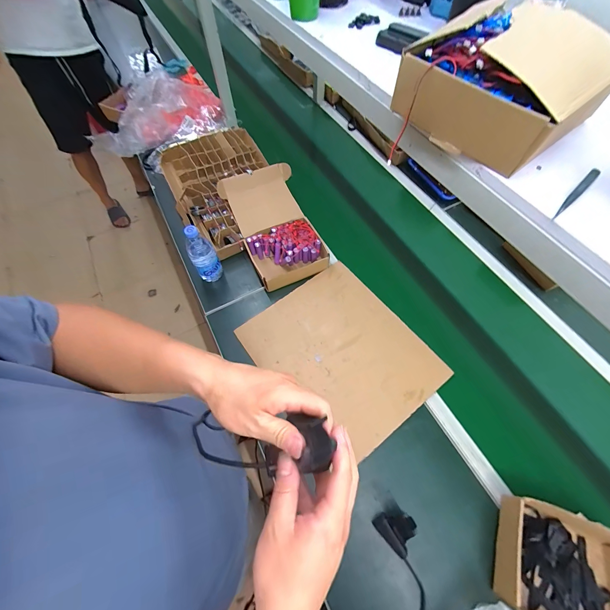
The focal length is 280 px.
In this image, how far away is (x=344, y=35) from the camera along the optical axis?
0.58 meters

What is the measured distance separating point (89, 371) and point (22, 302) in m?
0.10

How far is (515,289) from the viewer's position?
0.91 m

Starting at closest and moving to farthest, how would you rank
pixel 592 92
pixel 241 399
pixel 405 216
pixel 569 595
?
pixel 241 399
pixel 592 92
pixel 569 595
pixel 405 216

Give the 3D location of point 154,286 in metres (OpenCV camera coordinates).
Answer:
(-1.007, -0.121, 1.889)

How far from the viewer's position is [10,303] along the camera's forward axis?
0.29 m

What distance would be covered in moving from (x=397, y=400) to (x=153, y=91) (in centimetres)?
132.9

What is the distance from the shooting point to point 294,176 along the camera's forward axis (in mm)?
1697

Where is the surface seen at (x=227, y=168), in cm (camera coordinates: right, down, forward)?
(-27.0, -47.7, 98.6)

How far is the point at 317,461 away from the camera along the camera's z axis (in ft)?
0.85

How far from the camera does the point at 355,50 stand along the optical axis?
607 millimetres

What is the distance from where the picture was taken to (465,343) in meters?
1.35

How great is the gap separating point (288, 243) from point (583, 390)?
3.792ft

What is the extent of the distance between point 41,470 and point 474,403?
1.42 m

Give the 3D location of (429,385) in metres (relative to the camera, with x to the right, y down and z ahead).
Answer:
(0.318, 0.206, 0.722)

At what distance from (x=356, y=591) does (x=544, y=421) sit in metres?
0.95

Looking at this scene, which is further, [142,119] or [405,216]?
[405,216]

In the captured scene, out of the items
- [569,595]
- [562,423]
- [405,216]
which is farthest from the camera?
[405,216]

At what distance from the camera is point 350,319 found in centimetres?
81.6

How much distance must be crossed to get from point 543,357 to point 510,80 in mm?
1137

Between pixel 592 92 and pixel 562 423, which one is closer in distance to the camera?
pixel 592 92

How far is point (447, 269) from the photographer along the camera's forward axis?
52.56 inches

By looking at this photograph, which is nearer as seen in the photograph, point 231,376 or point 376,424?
point 231,376
